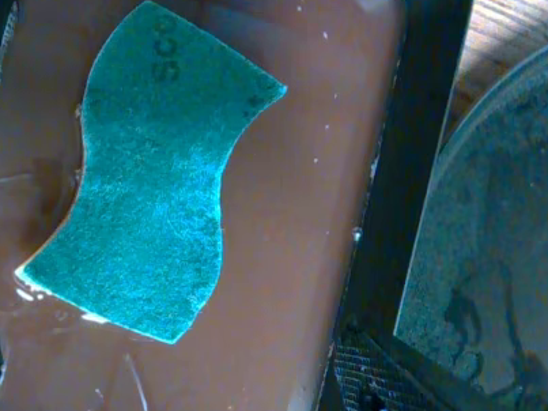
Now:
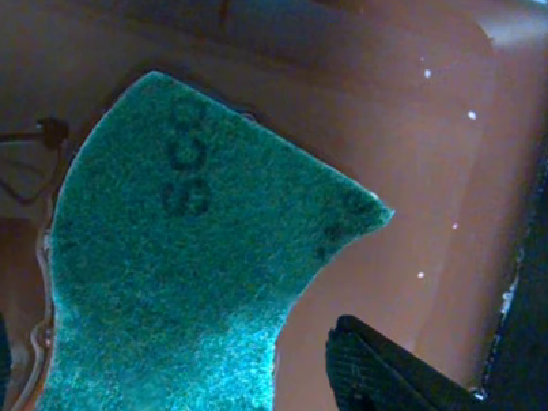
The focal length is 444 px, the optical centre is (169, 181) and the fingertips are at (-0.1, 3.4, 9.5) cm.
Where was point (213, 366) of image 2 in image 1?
[182, 181]
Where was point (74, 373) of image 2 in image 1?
[97, 182]
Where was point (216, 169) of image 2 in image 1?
[182, 56]
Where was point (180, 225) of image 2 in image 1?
[161, 86]
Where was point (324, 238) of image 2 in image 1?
[247, 105]
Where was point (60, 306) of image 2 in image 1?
[88, 144]
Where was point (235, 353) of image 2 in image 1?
[196, 177]
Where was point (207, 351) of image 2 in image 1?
[178, 170]
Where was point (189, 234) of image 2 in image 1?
[167, 92]
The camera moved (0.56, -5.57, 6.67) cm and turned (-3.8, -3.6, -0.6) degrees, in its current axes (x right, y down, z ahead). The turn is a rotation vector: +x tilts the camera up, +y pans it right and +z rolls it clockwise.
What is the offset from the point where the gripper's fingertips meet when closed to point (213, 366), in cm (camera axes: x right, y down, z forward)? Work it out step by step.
Same point in image 1: (182, 181)
Lens distortion: small
Without the rotation = (182, 181) rotated by (3.8, 3.6, 0.6) degrees = (210, 152)
Shift in y = 152 − 366 = -214 px
Pixels from centre = 152 − 181 = -29 px
Depth = (focal length × move down − pixels from centre × move ahead) / shift = (444 × (-5.57) − (-29) × 6.67) / (-214) = (-2473.08 − (-193.43)) / (-214) = -2279.65 / (-214) = 10.7 cm
Right of the camera = (x − centre x) × depth / focal length = (213 − 169) × 10.7 / 444 = 1.1 cm
Down from the camera = (y − centre y) × depth / focal length = (366 − 181) × 10.7 / 444 = 4.5 cm
Offset = (right, down, depth) − fingertips = (1.1, 4.5, 10.7) − (-0.1, 3.4, 9.5) = (1.2, 1.1, 1.2) cm
If I closed now, would that point be between the fingertips? maybe
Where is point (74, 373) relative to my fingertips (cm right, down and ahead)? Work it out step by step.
Same point in image 1: (97, 182)
Lens distortion: small
Without the rotation = (97, 182) rotated by (3.8, 3.6, 0.6) degrees = (125, 152)
Shift in y = 152 − 373 = -221 px
Pixels from centre = 152 − 181 = -29 px
Depth = (focal length × move down − pixels from centre × move ahead) / shift = (444 × (-5.57) − (-29) × 6.67) / (-221) = (-2473.08 − (-193.43)) / (-221) = -2279.65 / (-221) = 10.3 cm
Right of the camera = (x − centre x) × depth / focal length = (74 − 169) × 10.3 / 444 = -2.2 cm
Down from the camera = (y − centre y) × depth / focal length = (373 − 181) × 10.3 / 444 = 4.5 cm
Offset = (right, down, depth) − fingertips = (-2.2, 4.5, 10.3) − (-0.1, 3.4, 9.5) = (-2.1, 1.1, 0.8) cm
If I closed now, would that point be between the fingertips? maybe
